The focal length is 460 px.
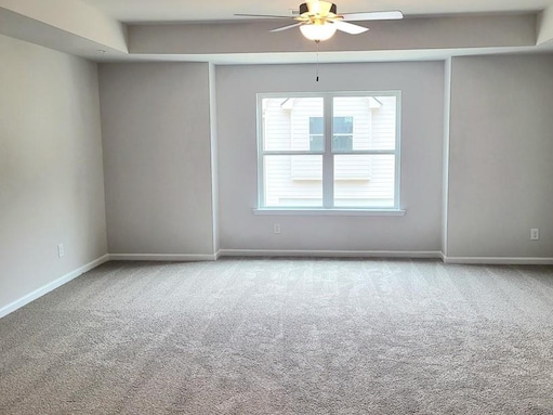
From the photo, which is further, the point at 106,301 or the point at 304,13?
the point at 106,301

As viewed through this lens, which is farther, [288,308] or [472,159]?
[472,159]

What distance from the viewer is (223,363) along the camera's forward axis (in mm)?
3035

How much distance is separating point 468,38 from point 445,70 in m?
0.78

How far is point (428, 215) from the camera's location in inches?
213

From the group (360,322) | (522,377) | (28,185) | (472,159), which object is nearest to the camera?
(522,377)

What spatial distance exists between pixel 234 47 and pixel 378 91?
69.3 inches

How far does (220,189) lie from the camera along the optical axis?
568 centimetres

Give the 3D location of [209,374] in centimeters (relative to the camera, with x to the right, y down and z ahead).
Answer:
(-41, 102, 290)

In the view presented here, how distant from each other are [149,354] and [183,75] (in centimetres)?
322

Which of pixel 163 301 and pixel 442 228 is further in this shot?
pixel 442 228

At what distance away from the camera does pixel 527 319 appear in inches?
141

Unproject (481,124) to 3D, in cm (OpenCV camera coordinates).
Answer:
(225, -92, 495)

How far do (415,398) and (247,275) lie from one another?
8.55 feet

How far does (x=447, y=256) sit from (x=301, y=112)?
2.40 meters

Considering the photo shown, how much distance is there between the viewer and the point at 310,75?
5377 mm

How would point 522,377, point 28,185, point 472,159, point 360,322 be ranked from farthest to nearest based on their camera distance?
point 472,159
point 28,185
point 360,322
point 522,377

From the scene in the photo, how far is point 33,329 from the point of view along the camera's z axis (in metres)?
3.68

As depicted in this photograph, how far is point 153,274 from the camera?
16.6 ft

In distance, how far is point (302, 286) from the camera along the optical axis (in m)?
4.50

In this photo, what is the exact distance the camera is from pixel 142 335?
351 centimetres

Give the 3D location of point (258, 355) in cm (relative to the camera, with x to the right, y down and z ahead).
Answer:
(-12, 98, 312)

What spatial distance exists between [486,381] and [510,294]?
172 cm
